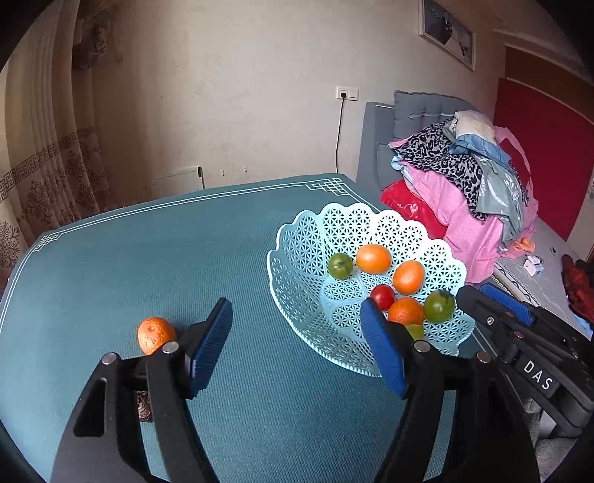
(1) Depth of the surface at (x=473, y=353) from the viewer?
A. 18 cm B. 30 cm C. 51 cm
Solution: A
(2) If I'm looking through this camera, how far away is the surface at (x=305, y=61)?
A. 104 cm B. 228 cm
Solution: A
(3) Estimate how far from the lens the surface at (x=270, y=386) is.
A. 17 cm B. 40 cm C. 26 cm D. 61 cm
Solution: A
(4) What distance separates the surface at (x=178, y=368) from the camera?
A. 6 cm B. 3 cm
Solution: A
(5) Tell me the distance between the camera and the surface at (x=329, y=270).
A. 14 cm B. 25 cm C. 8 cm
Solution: B
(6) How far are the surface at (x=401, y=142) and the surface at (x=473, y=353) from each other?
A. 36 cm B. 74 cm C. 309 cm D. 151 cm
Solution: D
